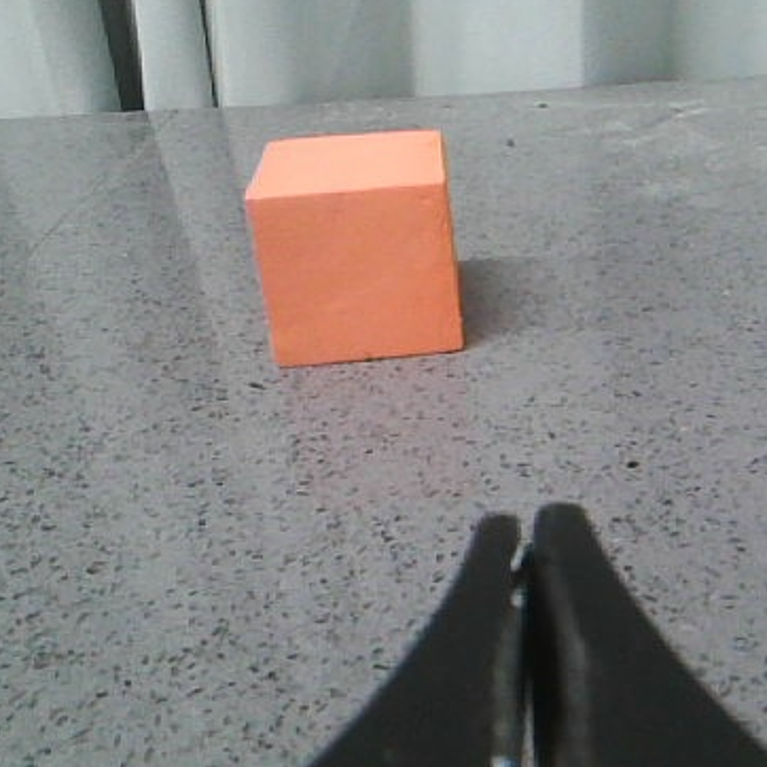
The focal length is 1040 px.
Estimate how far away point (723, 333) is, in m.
0.346
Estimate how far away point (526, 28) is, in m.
0.643
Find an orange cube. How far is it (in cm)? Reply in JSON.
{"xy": [348, 210], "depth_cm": 31.9}
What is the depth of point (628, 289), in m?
0.382
